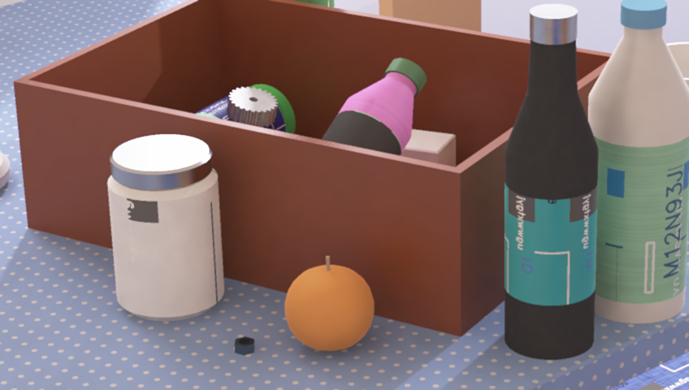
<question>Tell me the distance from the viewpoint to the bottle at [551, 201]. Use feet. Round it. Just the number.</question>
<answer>4</answer>
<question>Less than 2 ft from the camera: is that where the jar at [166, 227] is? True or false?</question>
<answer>False.</answer>
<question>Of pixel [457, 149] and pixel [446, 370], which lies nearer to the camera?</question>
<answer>pixel [446, 370]</answer>
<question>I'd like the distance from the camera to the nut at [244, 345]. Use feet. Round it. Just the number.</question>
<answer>4</answer>
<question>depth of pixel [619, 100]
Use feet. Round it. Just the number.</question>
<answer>4</answer>
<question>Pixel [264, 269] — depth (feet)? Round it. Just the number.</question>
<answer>5</answer>
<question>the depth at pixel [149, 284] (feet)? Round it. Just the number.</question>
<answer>4</answer>
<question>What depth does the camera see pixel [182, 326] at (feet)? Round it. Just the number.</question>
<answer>5</answer>
